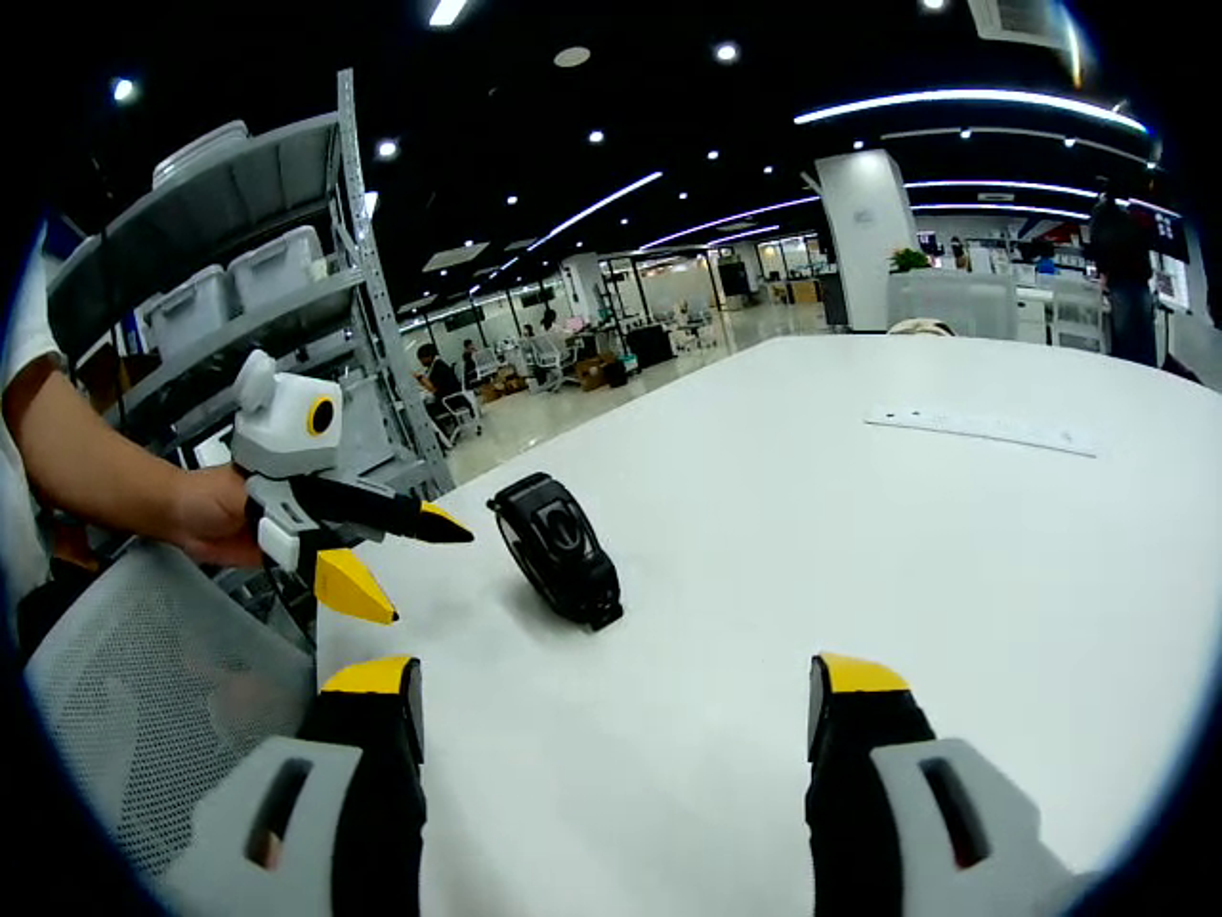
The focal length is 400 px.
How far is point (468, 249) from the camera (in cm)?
464.2
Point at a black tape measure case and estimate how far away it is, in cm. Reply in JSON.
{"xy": [548, 535], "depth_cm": 23.4}
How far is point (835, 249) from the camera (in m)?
4.10
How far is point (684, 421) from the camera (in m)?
0.56
